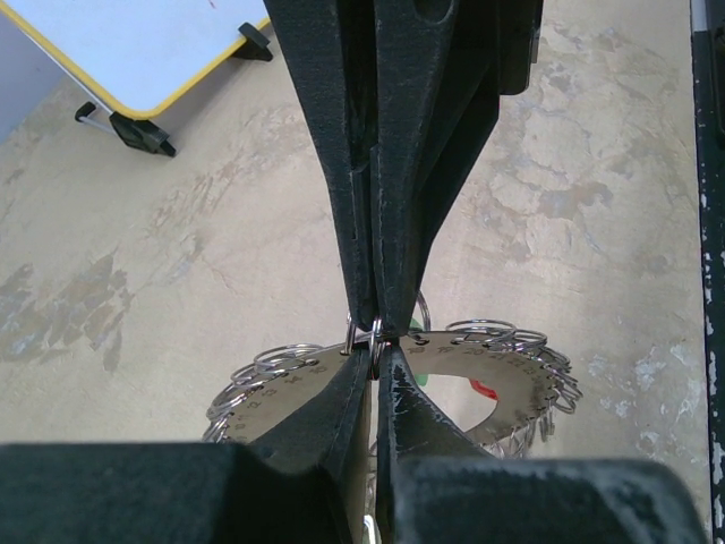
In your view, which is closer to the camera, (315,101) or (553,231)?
(315,101)

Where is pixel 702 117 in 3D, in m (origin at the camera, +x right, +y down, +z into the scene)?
(0.235, -0.107, 0.315)

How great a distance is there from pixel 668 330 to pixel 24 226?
1.769ft

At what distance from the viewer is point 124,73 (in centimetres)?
43.9

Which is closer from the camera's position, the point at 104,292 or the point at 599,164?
the point at 599,164

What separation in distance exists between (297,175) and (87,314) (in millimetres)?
193

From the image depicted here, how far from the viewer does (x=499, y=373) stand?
0.168m

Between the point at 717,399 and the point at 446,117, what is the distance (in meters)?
0.208

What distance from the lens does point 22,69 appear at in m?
0.634

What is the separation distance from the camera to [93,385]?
347 mm

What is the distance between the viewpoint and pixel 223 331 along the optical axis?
0.339 meters

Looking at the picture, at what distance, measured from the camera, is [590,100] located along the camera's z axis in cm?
35.7

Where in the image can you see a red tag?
(483, 390)

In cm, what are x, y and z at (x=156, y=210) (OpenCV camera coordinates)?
(-17.6, -5.3, 43.6)

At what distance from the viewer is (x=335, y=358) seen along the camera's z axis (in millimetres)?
150

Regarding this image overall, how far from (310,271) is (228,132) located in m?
0.202

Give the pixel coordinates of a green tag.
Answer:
(423,377)

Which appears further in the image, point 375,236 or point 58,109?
point 58,109

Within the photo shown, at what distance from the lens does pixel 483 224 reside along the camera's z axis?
324 millimetres
